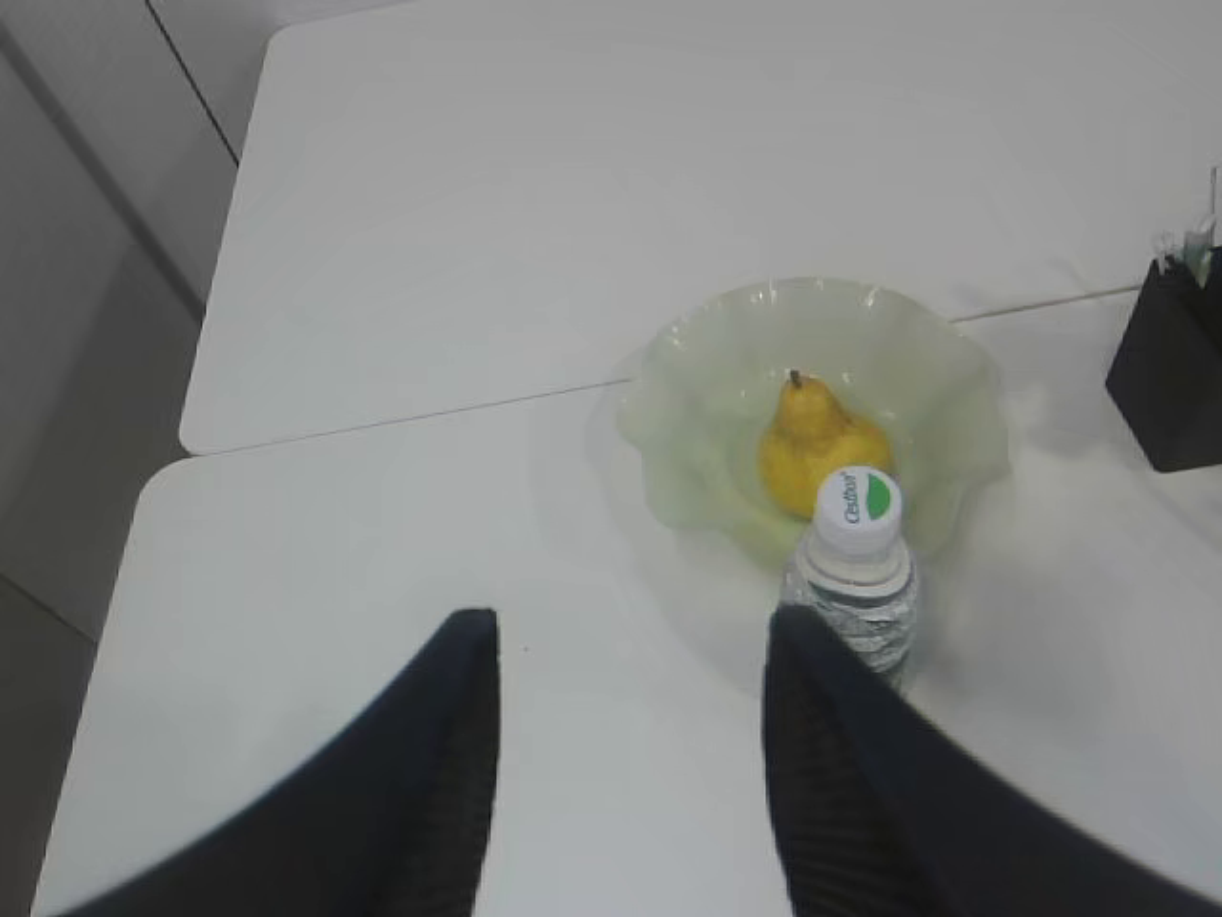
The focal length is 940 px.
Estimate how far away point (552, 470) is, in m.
0.610
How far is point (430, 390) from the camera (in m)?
0.674
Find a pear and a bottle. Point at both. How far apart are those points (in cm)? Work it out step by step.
Pear: at (812, 438), depth ≈ 51.1 cm
Bottle: at (850, 572), depth ≈ 37.1 cm
Difference across the image ≈ 5.3 cm
Depth difference = 51.1 − 37.1 = 14.0 cm
Total distance = √(difference across the image² + depth difference²) = √(5.3² + 14.0²) = 15.0 cm
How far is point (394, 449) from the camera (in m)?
0.642
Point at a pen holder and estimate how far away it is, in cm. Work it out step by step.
Location: (1165, 381)
Opposite edges: (1163, 270), (1163, 470)
Apparent size = 470 − 270 = 200 px
True size ≈ 11.5 cm
Distance = focal length × true size ÷ apparent size = 940 × 11.5 ÷ 200 = 54.0 cm
